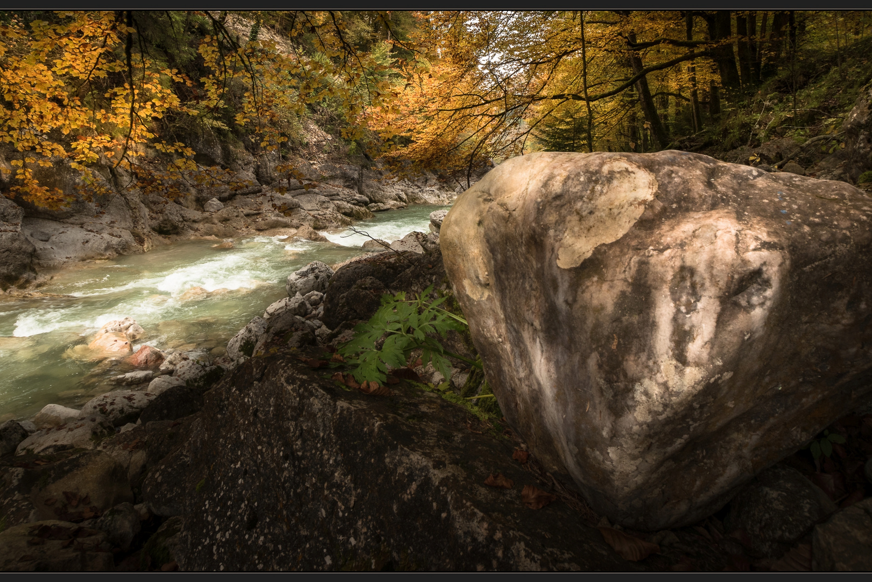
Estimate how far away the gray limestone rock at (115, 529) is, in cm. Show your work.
Edges: (108, 540), (137, 511)
Actual span ≈ 26.1 cm
Apparent span = sqrt((137 - 108)^2 + (540 - 511)^2) = 41 px
Focal length ≈ 410 px
Distance from the camera = focal length * actual span / apparent span = 410 * 26.1 / 41 = 261.0 cm
